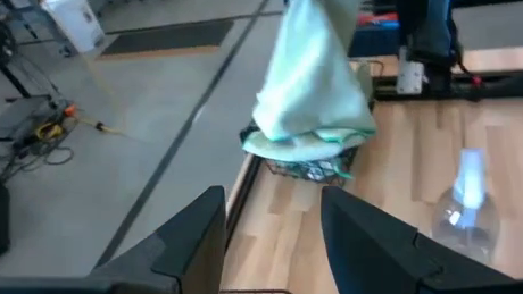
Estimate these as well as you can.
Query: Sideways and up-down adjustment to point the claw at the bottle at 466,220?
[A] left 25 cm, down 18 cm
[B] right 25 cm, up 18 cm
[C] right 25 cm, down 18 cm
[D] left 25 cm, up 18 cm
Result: [C] right 25 cm, down 18 cm
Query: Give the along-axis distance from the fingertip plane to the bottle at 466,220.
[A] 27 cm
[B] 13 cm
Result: [A] 27 cm
